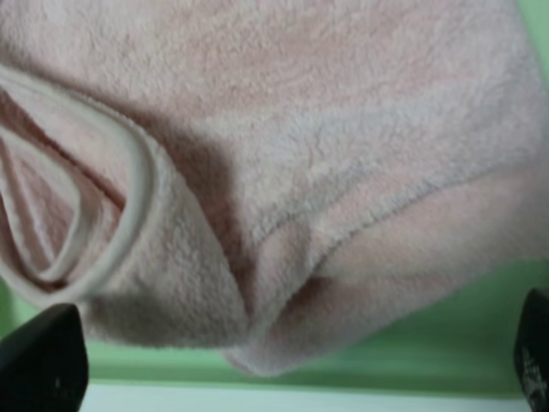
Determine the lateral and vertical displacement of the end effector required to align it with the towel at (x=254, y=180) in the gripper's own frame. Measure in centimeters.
1.1 cm left, then 1.7 cm up.
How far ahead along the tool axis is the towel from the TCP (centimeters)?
6.2 cm.
